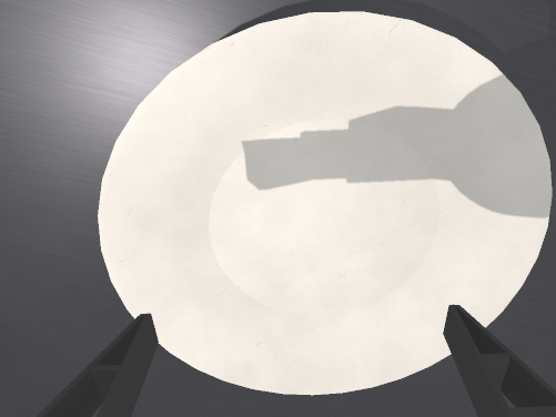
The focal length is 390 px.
- Assess if point (x=112, y=256) is at a larger distance from the camera than point (x=546, y=252). (Y/N)
- N
- Estimate depth: point (x=283, y=367).
- 245 millimeters
- camera to the plate at (x=324, y=201) longer than camera to point (x=305, y=18)? (Y/N)
- Y
- Which is nearer to us in this shot, point (x=407, y=51) or point (x=31, y=384)?
- Point (x=407, y=51)
- Where along the depth axis is point (x=10, y=390), counting from the camera?
- 277 millimeters
- So how far is the plate at (x=324, y=201) from point (x=305, y=18)?
- 92 millimeters
- How far from point (x=112, y=256) is point (x=283, y=367)?
- 123 millimeters
